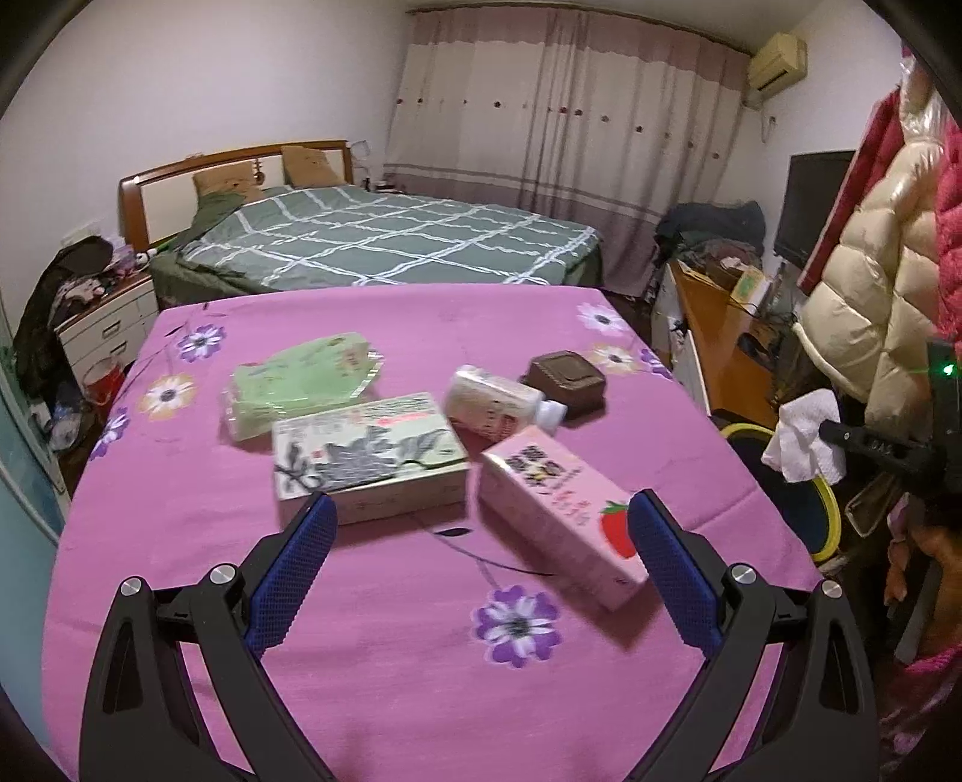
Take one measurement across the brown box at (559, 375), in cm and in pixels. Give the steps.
Actual size ≈ 7.8 cm
Endpoints: (538, 356), (599, 411)
Apparent size = √((599 - 538)² + (411 - 356)²) = 82 px
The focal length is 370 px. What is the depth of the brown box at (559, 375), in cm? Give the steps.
Depth = focal length · actual size / apparent size = 370 · 7.8 / 82 = 35.2 cm
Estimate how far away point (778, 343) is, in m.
0.888
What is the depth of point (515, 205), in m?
2.830
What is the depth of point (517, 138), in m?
2.521
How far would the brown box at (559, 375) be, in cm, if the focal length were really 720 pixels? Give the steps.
Depth = focal length · actual size / apparent size = 720 · 7.8 / 82 = 68.5 cm
